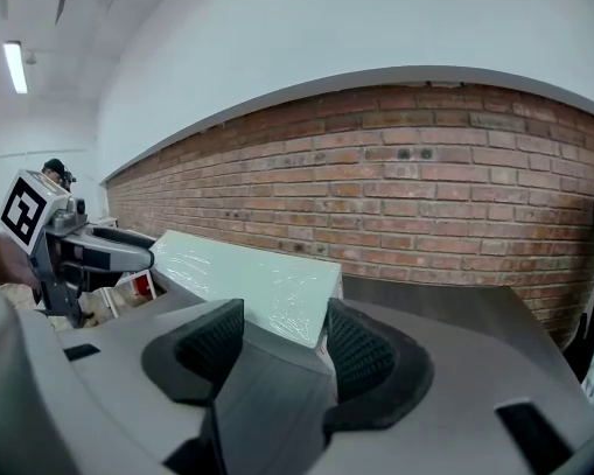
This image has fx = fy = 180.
The surface at (165, 200) or the surface at (291, 96): which one is farther away from the camera?
1. the surface at (291, 96)
2. the surface at (165, 200)
Answer: 2. the surface at (165, 200)
Could you estimate how far the surface at (397, 155) is from the camera?
1. 0.313 m
2. 0.490 m
Answer: 2. 0.490 m
How far off is the surface at (167, 186) from the surface at (397, 155)?
1. 3.838 m
2. 2.342 m
3. 1.429 m
4. 6.290 m
Answer: 3. 1.429 m
What depth does the camera see the surface at (200, 71) at?
1. 1.137 m
2. 0.534 m
Answer: 2. 0.534 m
Tell me the distance between the surface at (200, 71) and the surface at (165, 200).
1. 0.450 m
2. 0.975 m
Answer: 2. 0.975 m
Is the surface at (375, 350) further away from the camera than the surface at (167, 186)?
1. Yes
2. No
Answer: 2. No
